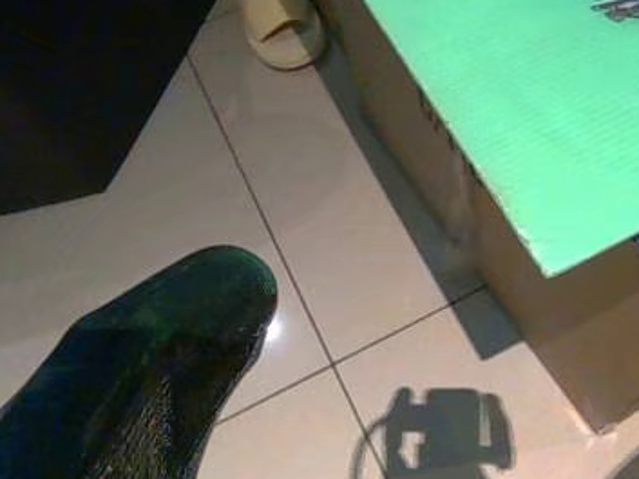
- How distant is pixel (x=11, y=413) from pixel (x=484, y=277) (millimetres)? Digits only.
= 774
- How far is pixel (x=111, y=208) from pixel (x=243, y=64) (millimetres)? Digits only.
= 259
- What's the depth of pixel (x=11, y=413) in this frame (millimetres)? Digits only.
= 70
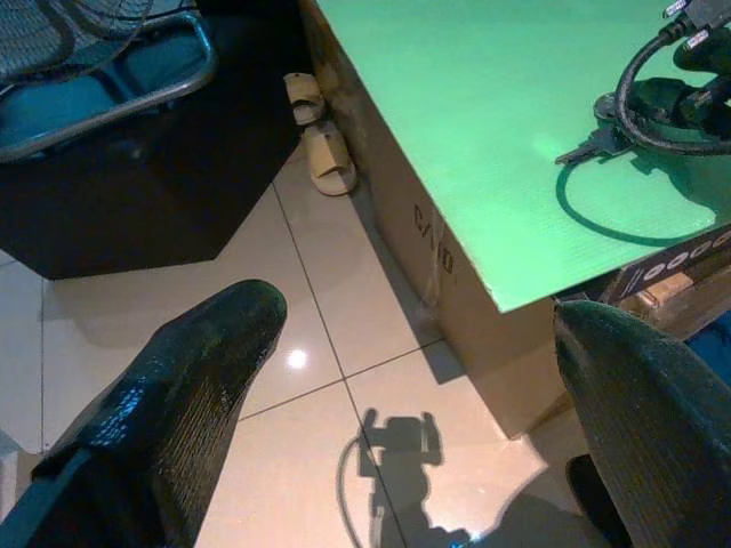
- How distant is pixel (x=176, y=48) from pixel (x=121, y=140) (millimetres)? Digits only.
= 210
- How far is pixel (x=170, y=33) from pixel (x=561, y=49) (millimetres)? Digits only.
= 719
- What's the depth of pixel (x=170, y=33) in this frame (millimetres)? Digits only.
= 799
